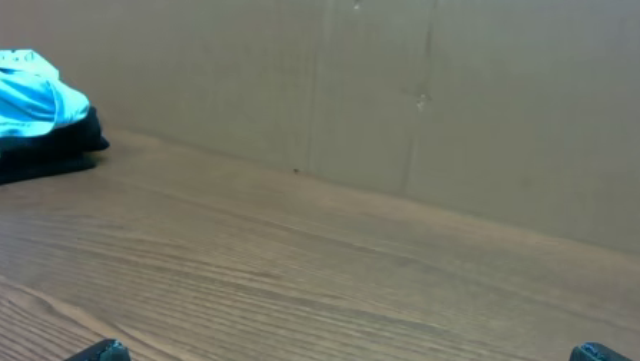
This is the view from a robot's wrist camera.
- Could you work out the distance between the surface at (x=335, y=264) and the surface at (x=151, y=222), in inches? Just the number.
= 8.4
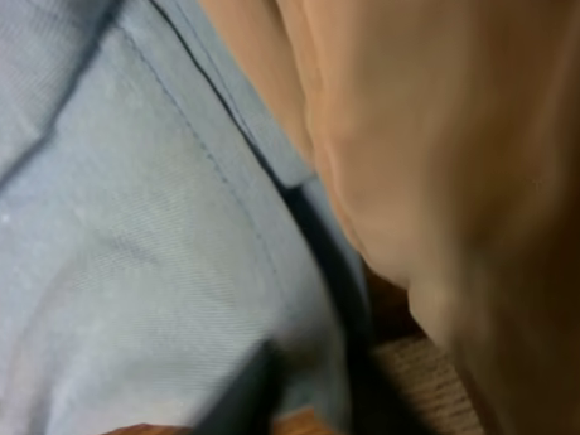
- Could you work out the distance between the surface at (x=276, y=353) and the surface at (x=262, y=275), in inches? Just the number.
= 0.8
